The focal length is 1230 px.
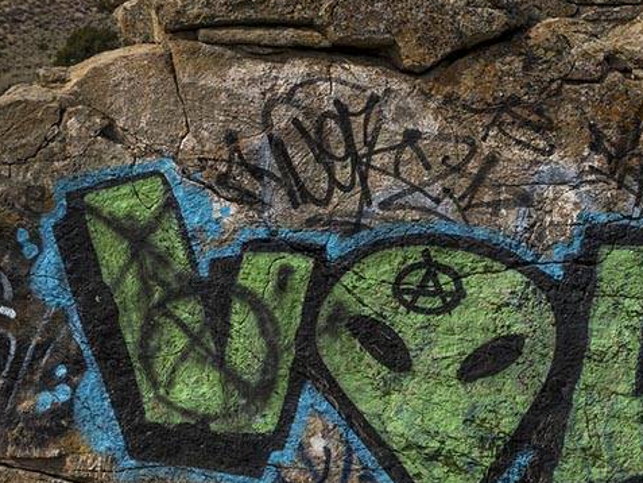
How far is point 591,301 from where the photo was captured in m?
4.76

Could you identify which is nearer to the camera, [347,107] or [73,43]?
[347,107]

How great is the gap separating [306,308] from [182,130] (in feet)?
2.87

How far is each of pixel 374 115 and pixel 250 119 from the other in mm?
498

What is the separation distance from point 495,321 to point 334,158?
0.91 m

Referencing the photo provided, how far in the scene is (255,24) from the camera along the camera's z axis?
4983 mm

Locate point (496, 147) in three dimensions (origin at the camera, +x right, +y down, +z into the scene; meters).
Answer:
(0.69, -0.37, 4.82)

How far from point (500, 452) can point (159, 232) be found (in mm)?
1614

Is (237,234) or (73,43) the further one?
(73,43)

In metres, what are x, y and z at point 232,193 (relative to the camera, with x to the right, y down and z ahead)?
(-0.35, -0.19, 4.94)

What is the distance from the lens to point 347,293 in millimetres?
4884

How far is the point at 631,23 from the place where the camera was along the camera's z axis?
4949mm

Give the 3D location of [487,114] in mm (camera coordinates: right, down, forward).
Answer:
(658, -505, 4841)

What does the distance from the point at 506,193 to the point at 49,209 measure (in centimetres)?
184

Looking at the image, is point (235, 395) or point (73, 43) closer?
point (235, 395)

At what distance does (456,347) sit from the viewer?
4826 mm

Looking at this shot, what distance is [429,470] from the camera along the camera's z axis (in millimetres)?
4805

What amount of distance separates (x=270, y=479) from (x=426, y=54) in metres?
1.79

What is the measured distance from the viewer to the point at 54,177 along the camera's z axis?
503 cm

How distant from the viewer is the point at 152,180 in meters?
4.97

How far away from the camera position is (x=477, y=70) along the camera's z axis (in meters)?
4.86
